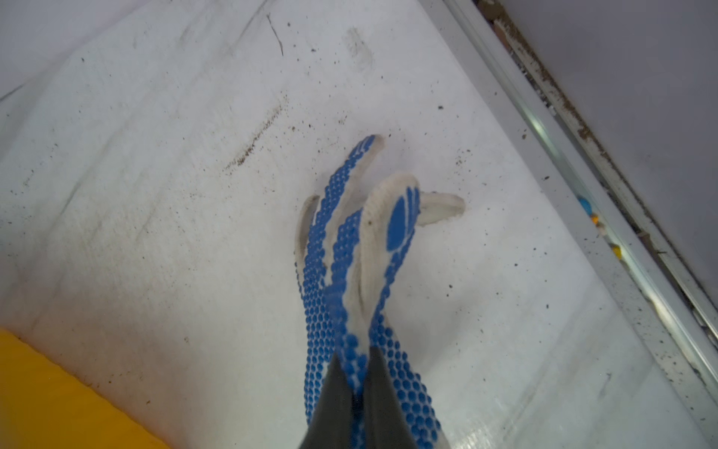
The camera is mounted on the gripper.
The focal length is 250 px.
Estimate the camera's range to the point at (285, 250). [centimetres] Digits only. 17.9
Give an estimate of the distance between the point at (386, 111) and the point at (421, 16). [centimetres] Digits only. 7.3
From this vantage point, how far off is the point at (386, 111) in centimetres? Digits only. 18.0
Guess how far the point at (270, 267) is from the lens. [centimetres] Digits only. 17.9
I need to know if the point at (416, 271) is closer than 6.6 cm to the camera. (yes/no) no
